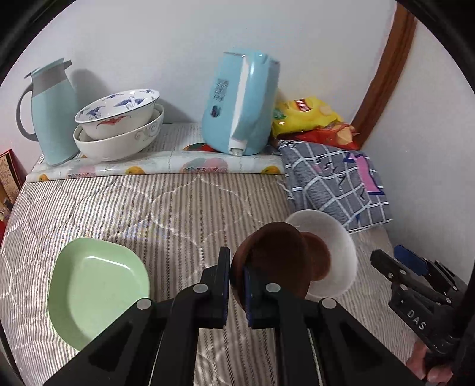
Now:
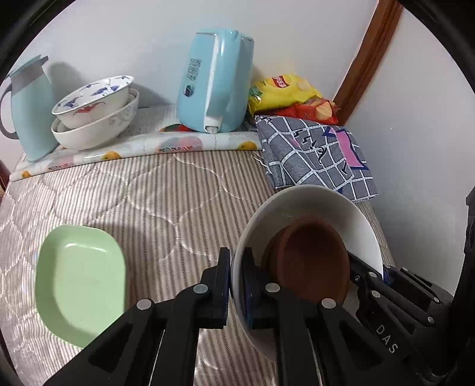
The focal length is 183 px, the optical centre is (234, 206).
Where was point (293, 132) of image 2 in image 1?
[315, 158]
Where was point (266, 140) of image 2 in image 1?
[290, 166]
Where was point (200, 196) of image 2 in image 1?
[224, 218]
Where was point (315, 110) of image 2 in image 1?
[335, 135]
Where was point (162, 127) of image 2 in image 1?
[186, 145]
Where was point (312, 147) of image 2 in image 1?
[333, 173]
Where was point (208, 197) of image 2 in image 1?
[232, 220]
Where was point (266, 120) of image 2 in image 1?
[290, 146]
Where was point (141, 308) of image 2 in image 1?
on the gripper
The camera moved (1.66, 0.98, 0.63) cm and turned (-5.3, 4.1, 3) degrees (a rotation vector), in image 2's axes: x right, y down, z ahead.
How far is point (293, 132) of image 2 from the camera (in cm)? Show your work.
In image 1: (315, 158)
Lens distortion: too large to triangulate
Depth by eye: about 30.1 cm
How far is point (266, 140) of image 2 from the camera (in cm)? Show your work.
In image 1: (290, 166)
Lens distortion: small
With the camera's turn undone = (290, 166) rotated by (5.3, -4.1, -3) degrees = (275, 146)
Parallax in x = 275 - 266 = 9 px, too small to triangulate
Depth by eye: about 29.4 cm
